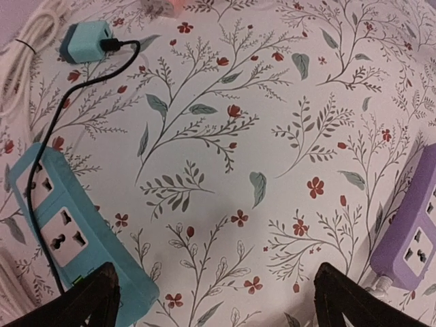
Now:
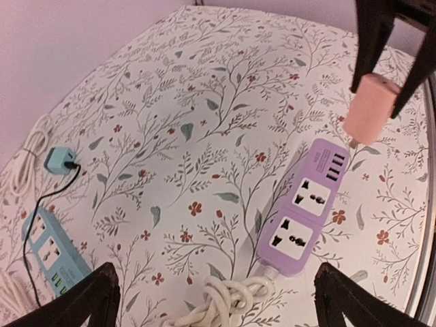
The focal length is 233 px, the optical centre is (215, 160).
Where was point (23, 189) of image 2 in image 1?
[10, 104]
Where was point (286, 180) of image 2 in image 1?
[406, 173]
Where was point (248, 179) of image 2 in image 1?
[374, 160]
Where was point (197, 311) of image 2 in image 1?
out of view
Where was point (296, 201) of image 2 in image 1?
[428, 211]
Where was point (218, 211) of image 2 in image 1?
[342, 197]
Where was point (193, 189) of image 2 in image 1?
[313, 156]
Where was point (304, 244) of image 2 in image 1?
[425, 260]
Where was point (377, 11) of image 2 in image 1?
moved
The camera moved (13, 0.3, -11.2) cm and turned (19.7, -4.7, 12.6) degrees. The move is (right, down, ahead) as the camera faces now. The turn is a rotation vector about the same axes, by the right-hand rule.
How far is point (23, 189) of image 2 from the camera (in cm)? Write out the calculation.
In image 1: (10, 104)
Lens distortion: too large to triangulate
Estimated depth ≈ 32.6 cm
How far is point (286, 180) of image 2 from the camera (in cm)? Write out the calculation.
In image 1: (406, 173)
Lens distortion: too large to triangulate
Estimated depth ≈ 27.3 cm
